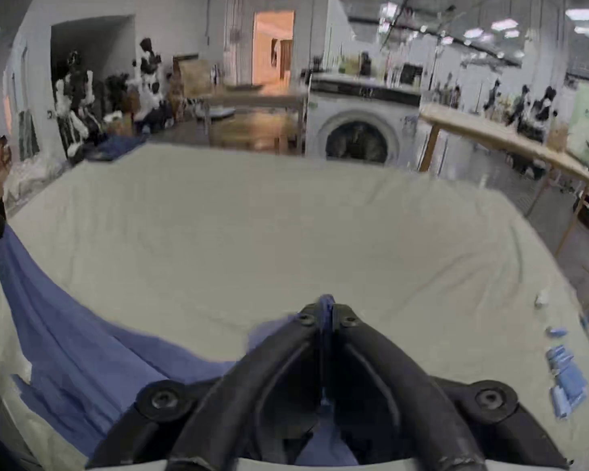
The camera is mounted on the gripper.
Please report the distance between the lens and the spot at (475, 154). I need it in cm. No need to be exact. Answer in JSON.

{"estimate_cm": 279}

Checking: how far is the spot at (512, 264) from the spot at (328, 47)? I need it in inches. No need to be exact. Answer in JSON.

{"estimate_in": 256}

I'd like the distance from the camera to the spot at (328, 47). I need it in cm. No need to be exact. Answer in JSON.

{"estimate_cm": 457}

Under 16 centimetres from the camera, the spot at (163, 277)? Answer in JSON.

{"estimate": false}

